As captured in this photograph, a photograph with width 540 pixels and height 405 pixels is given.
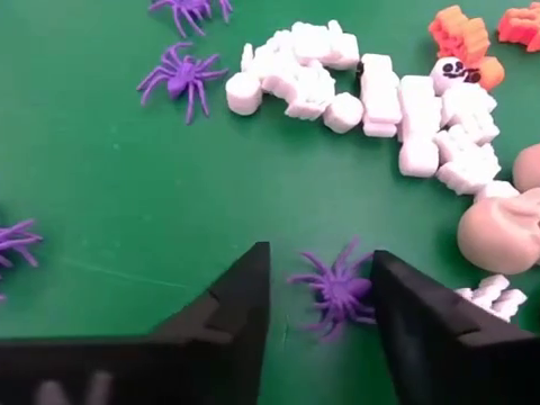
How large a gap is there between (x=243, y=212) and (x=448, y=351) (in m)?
0.071

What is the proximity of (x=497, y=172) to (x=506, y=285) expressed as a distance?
0.036 meters

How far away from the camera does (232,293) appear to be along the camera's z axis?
75 mm

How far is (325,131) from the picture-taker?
129 mm

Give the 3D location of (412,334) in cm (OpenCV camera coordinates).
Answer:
(2.9, 2.7, 7.4)

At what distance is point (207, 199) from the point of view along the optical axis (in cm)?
11.7

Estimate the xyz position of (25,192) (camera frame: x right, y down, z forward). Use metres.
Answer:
(-0.075, -0.003, 0.114)

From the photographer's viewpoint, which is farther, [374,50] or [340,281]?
[374,50]

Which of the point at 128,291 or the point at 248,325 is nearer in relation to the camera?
the point at 248,325

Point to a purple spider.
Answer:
[336, 290]

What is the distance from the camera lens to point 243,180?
0.393 feet

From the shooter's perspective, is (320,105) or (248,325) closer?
(248,325)

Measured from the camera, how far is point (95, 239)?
11.0cm

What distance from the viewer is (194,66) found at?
134mm

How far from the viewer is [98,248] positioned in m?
0.109

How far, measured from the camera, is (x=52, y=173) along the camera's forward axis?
0.385ft

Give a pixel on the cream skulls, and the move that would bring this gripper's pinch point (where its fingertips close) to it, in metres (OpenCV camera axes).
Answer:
(513, 228), offset (0.053, -0.012, -0.010)

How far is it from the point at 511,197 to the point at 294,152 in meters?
0.069

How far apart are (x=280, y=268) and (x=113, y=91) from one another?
8.5 cm
